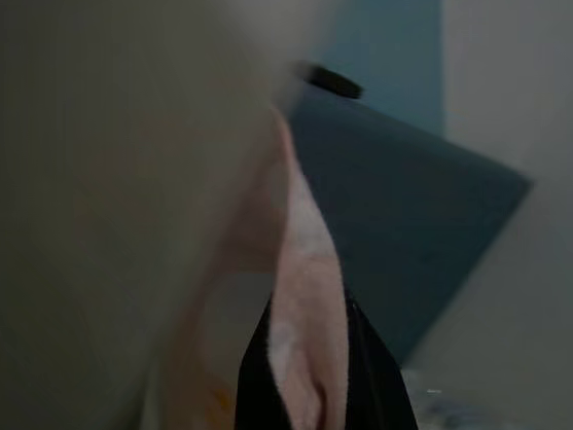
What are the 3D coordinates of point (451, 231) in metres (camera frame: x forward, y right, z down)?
(0.788, 0.309, 0.032)

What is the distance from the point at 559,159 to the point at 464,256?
0.938 feet

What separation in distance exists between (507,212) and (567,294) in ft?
0.678

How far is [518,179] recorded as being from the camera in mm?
804

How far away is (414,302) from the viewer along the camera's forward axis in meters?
0.815

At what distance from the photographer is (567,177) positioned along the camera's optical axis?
0.870m

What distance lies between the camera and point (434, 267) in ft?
2.636

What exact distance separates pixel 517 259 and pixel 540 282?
0.064m

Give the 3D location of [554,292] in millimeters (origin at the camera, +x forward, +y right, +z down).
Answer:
(856, 544, 158)

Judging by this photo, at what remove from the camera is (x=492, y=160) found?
77.0 centimetres

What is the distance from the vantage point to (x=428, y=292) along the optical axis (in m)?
0.822

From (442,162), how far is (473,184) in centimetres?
8.1

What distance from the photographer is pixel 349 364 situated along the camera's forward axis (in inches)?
2.80

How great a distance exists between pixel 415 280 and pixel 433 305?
0.308 ft

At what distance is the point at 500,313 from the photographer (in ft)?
3.028

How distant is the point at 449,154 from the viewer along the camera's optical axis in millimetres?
739

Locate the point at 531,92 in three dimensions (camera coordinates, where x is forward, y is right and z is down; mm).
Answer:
(809, 468, -235)

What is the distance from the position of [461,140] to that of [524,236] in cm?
25.7
